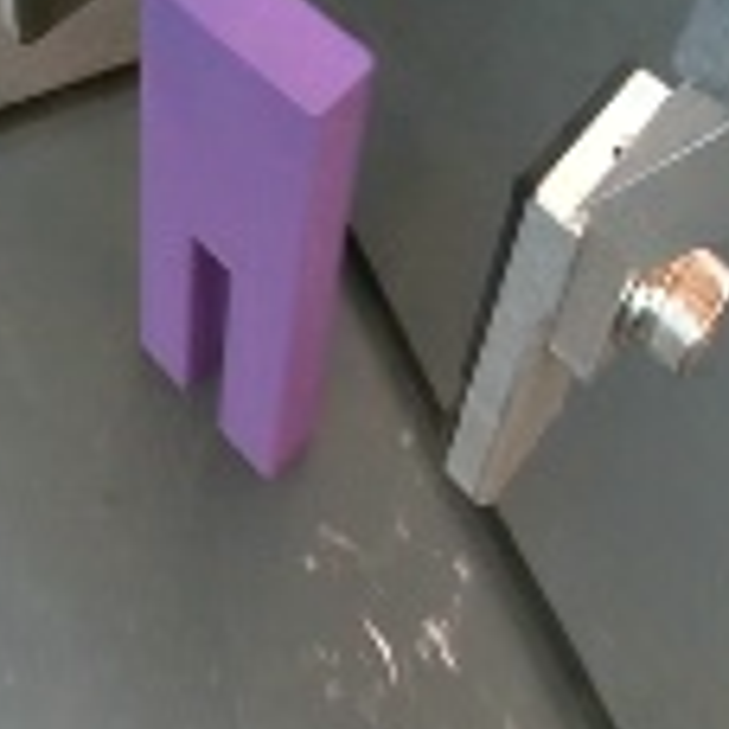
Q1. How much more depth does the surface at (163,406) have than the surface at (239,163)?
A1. Around 6.2 cm

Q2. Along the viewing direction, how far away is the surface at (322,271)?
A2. Around 24.0 cm

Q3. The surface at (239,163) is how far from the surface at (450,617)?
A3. Around 10.8 cm

